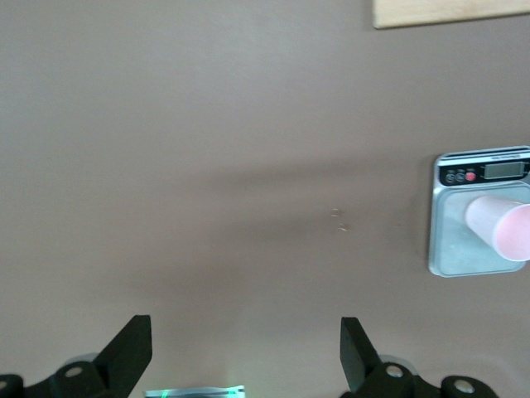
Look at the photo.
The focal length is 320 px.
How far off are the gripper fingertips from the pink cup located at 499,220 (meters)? Approx. 0.384 meters
